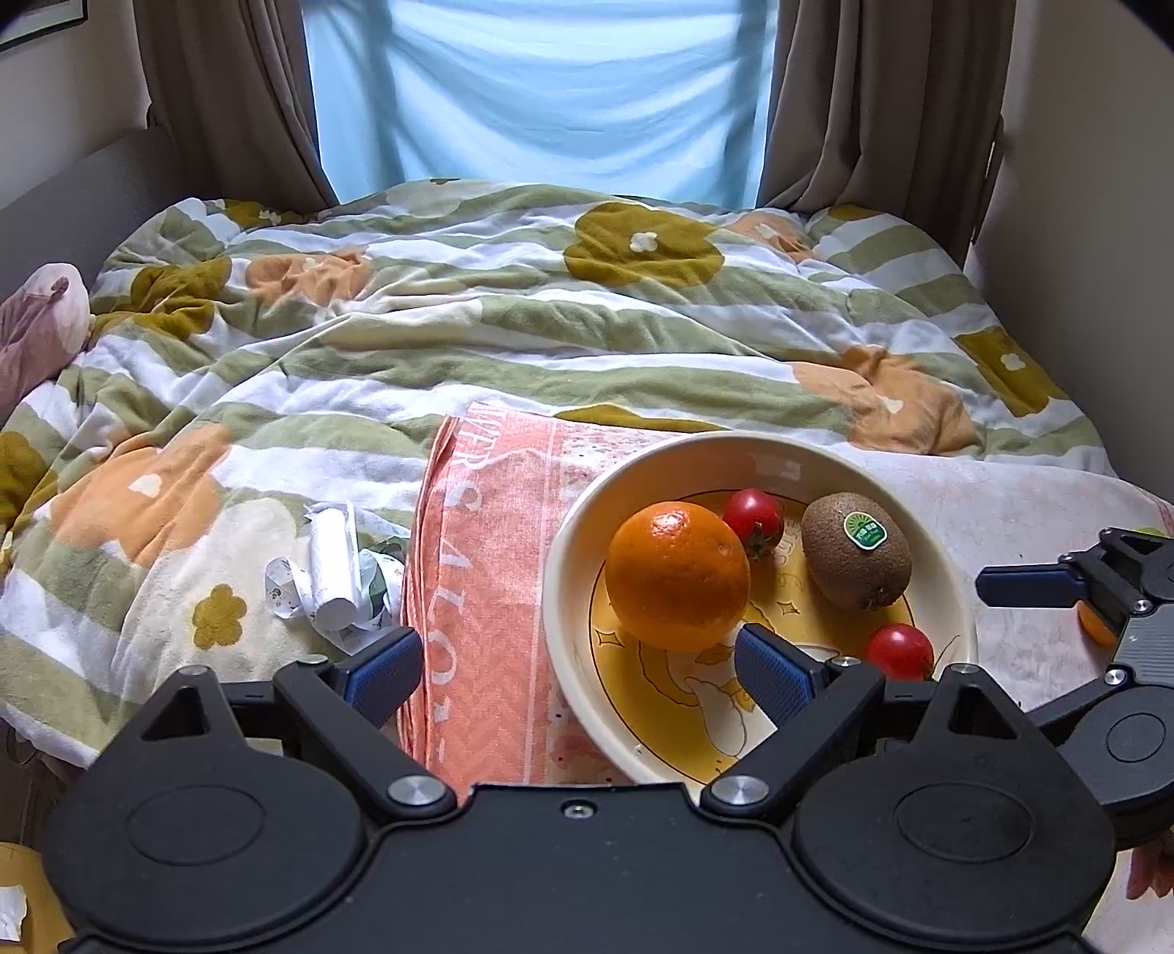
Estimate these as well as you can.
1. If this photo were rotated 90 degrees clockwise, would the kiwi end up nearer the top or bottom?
Bottom
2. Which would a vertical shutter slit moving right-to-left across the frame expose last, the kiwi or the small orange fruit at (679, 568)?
The small orange fruit
